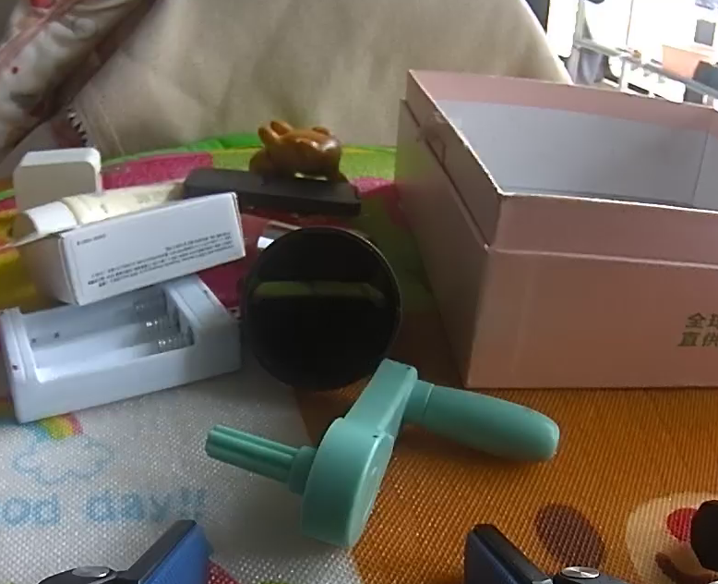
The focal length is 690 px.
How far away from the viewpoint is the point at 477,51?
0.475 metres

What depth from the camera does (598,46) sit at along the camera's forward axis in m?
2.552

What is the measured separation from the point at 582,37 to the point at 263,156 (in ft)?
8.738

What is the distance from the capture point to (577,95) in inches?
14.88

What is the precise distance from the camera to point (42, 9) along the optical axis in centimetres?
44.5

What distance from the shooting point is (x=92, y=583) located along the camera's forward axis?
91 mm

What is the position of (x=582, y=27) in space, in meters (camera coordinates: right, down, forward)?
(0.920, -1.110, 2.612)

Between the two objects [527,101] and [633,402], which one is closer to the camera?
[633,402]

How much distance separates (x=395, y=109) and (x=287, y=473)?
37.0 cm

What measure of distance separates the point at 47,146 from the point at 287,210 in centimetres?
22.7

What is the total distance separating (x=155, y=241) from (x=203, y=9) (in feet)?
0.822

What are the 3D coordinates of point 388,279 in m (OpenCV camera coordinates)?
(0.009, -0.004, 0.207)

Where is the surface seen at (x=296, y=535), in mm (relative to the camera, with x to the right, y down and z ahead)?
(-16, 62, 169)

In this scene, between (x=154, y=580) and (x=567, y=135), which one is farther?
(x=567, y=135)

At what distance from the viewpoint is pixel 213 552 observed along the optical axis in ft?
0.532

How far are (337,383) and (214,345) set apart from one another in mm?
42

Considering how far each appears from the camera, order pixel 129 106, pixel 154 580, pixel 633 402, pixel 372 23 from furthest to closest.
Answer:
1. pixel 372 23
2. pixel 129 106
3. pixel 633 402
4. pixel 154 580

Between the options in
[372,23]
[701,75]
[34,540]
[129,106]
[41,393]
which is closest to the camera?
[34,540]

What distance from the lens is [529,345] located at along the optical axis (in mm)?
218

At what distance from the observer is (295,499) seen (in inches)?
7.11

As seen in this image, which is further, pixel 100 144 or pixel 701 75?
pixel 701 75

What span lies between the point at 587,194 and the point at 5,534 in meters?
0.358

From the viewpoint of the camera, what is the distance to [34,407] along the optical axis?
0.630ft
